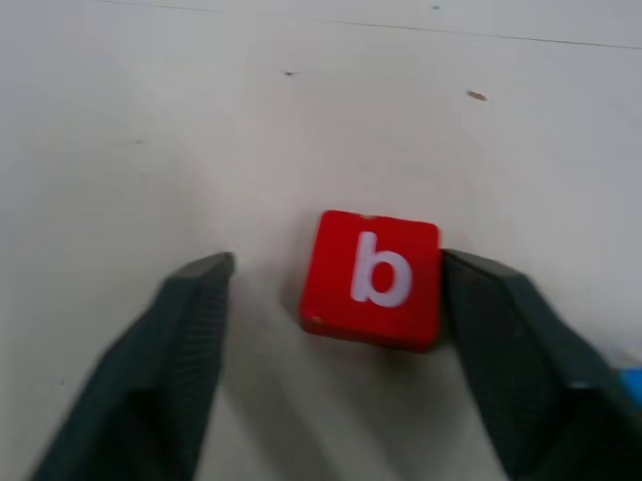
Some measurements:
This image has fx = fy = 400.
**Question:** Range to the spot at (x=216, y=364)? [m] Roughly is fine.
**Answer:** 0.08 m

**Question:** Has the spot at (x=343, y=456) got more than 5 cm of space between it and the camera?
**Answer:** yes

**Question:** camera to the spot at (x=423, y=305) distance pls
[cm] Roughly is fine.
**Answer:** 9 cm

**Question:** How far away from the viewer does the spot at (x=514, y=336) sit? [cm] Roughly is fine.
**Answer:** 7 cm

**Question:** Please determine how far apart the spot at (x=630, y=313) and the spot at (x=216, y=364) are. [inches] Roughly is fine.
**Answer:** 4 in

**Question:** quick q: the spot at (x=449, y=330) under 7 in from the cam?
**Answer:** yes

